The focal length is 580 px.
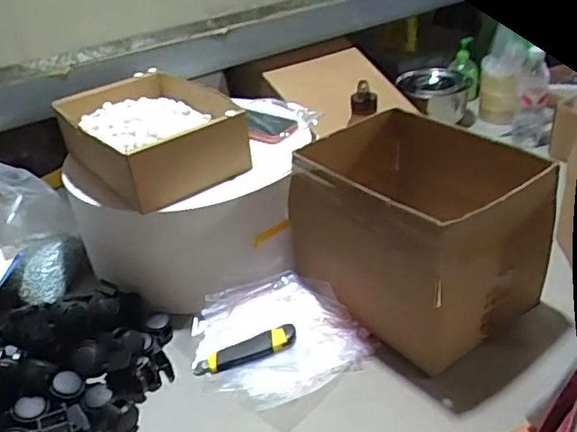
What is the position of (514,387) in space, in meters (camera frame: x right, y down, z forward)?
(0.302, 0.229, 0.777)

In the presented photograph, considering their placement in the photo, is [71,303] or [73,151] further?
[73,151]

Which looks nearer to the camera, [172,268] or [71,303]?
[71,303]

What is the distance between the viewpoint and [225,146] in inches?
36.56

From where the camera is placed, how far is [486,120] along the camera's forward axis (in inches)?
60.05

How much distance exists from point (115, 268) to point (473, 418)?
57.2 centimetres

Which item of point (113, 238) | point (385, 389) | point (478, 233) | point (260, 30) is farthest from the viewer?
point (260, 30)

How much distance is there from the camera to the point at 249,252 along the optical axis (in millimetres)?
934

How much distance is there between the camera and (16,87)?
3.361ft

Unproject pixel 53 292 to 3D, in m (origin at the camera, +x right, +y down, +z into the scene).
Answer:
(-0.405, 0.133, 1.006)

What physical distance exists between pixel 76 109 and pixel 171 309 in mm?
387

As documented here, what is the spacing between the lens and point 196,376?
2.753 feet

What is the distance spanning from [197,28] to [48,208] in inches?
17.77

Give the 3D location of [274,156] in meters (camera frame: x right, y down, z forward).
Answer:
(-0.023, -0.100, 0.983)

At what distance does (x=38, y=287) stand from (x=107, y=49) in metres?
0.460

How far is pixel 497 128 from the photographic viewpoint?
1452mm

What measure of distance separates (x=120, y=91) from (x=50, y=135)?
0.253 m

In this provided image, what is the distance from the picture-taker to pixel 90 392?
0.782 meters

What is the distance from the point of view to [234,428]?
2.494ft

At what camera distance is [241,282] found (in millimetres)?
957

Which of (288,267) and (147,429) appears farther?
(288,267)

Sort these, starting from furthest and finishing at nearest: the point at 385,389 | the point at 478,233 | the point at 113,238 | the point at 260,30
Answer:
the point at 260,30
the point at 113,238
the point at 385,389
the point at 478,233

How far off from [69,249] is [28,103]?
273mm
